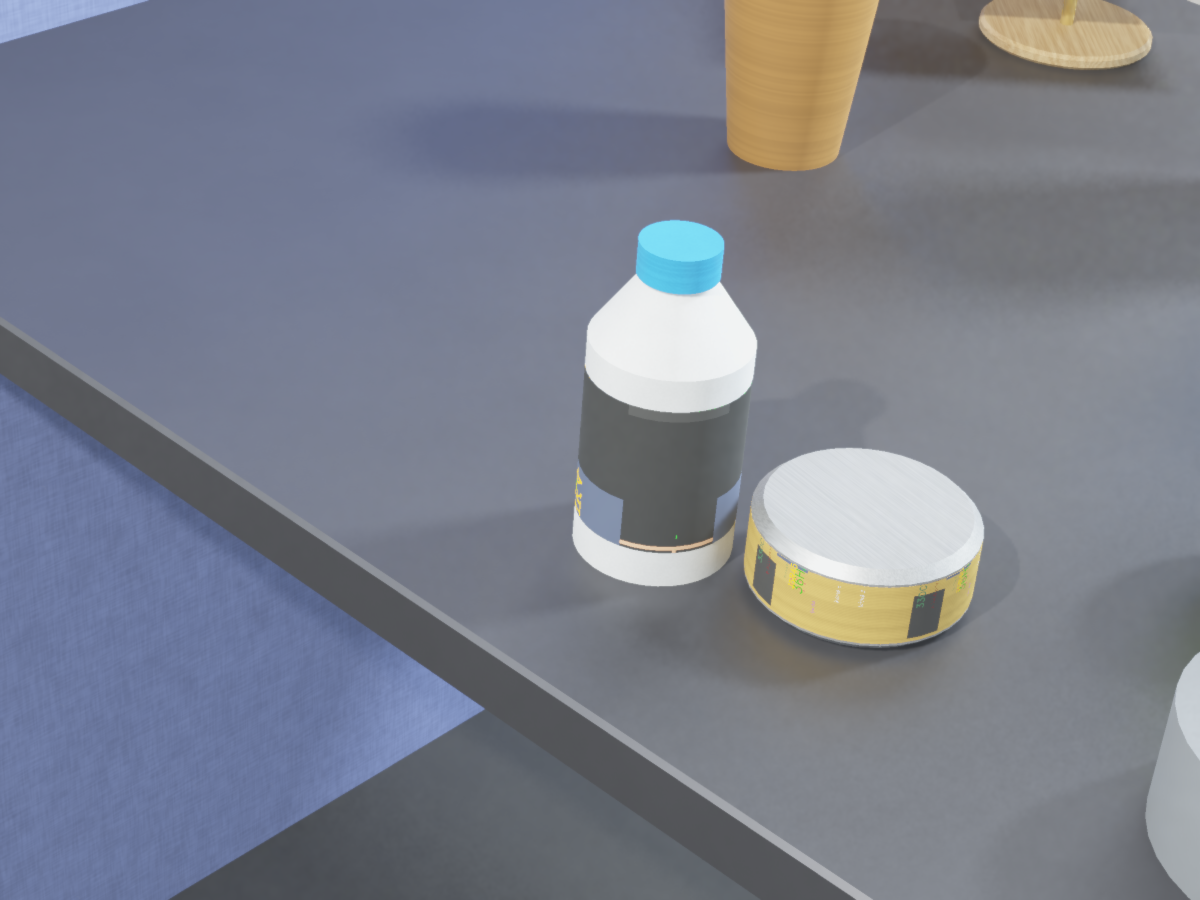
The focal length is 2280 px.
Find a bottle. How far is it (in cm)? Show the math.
Position in the image: (664, 415)
Opposite edges: (644, 584), (685, 221)
Apparent size = √((685 − 644)² + (584 − 221)²) = 365 px
True size ≈ 13.5 cm
Distance from the camera = focal length × true size / apparent size = 2280 × 13.5 / 365 = 84.3 cm
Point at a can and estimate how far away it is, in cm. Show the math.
Position in the image: (863, 547)
Opposite edges: (748, 528), (977, 567)
Apparent size = √((977 − 748)² + (567 − 528)²) = 232 px
True size ≈ 8.3 cm
Distance from the camera = focal length × true size / apparent size = 2280 × 8.3 / 232 = 81.6 cm
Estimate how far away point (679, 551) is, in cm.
83.0
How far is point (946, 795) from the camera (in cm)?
75.2
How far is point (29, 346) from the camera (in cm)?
95.4
